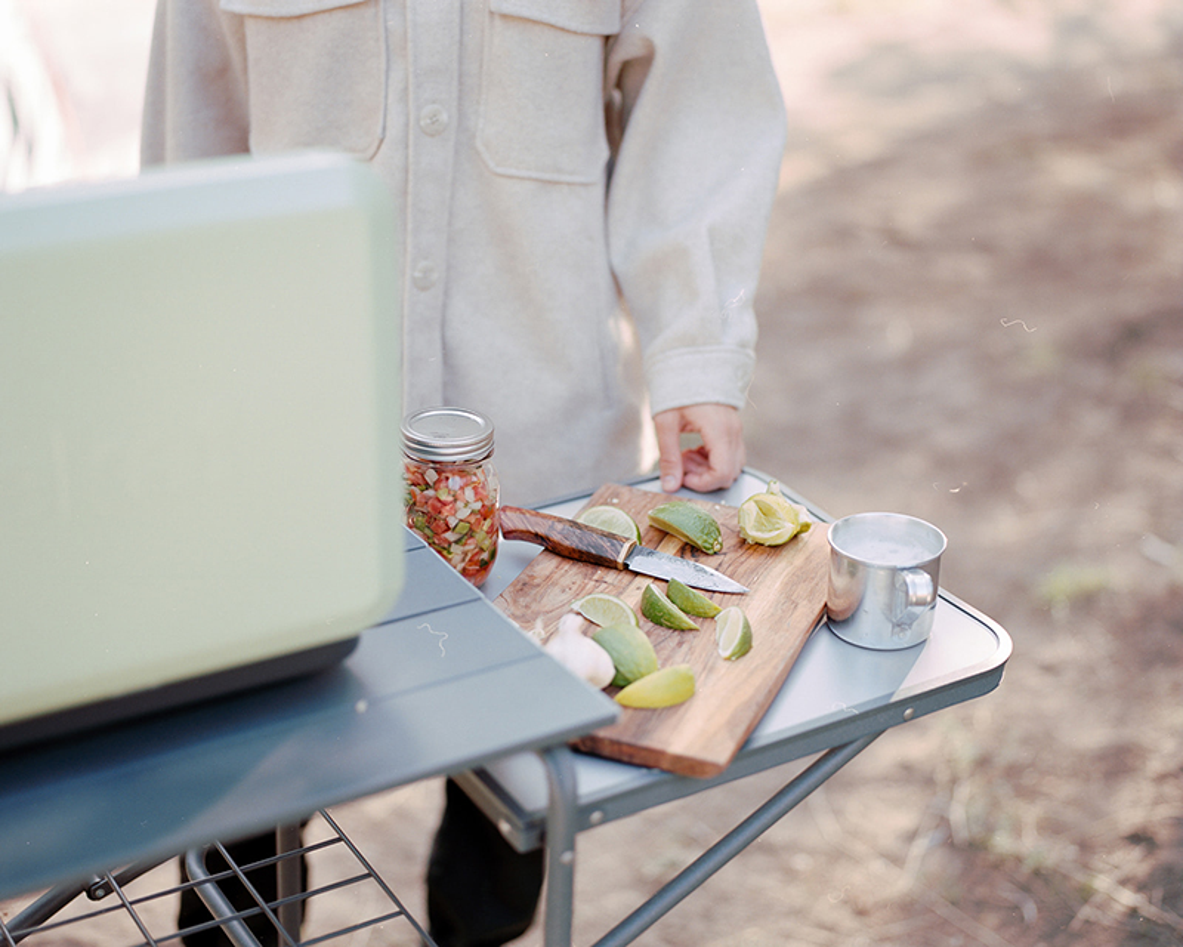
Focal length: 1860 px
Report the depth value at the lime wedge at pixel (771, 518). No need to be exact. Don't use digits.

one hundred fifty-three centimetres

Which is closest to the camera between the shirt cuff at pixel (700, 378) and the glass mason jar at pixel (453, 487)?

the glass mason jar

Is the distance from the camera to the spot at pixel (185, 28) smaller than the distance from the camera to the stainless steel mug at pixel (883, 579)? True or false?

false

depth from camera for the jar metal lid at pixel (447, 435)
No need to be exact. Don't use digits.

one hundred forty-three centimetres

